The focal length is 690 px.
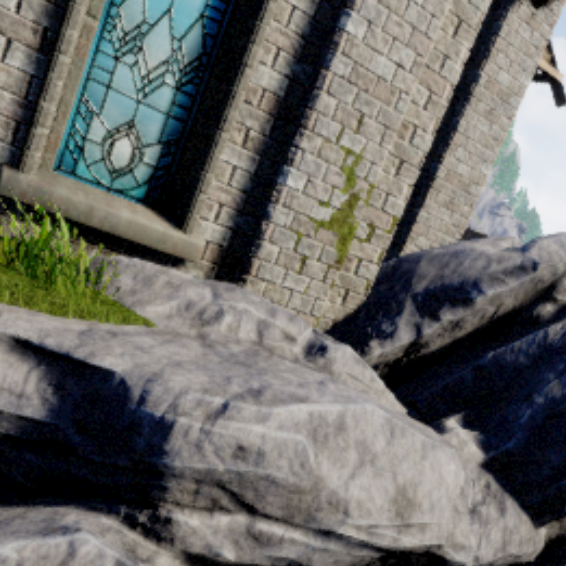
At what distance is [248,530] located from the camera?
4.65 m

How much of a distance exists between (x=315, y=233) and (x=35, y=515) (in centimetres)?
386

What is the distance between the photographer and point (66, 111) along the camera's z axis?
6.45 metres

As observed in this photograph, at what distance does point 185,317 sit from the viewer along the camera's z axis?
6.10 metres

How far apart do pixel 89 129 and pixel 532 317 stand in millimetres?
4959

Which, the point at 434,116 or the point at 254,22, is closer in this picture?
the point at 254,22

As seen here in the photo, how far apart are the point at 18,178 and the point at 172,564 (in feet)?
11.2

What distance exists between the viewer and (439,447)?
576 centimetres

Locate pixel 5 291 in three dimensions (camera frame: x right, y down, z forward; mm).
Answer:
(-1930, 122, 5391)

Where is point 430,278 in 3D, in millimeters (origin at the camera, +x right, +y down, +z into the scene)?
(1706, -14, 7813)

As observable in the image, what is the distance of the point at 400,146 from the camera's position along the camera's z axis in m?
7.55

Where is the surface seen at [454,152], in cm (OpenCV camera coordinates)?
(276, -198, 1110)

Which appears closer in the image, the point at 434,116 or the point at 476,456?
the point at 476,456

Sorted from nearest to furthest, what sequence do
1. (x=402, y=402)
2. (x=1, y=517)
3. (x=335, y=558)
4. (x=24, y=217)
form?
1. (x=1, y=517)
2. (x=335, y=558)
3. (x=24, y=217)
4. (x=402, y=402)

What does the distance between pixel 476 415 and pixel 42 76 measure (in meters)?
5.15

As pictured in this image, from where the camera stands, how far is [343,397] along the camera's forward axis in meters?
5.26

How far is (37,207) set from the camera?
597cm

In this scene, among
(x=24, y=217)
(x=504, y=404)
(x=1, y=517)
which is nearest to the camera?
(x=1, y=517)

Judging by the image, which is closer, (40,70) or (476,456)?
(40,70)

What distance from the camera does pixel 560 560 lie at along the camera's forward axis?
7.10 metres

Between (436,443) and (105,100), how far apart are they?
162 inches

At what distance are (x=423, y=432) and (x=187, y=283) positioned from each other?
2.46 metres

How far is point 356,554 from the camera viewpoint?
16.4 feet
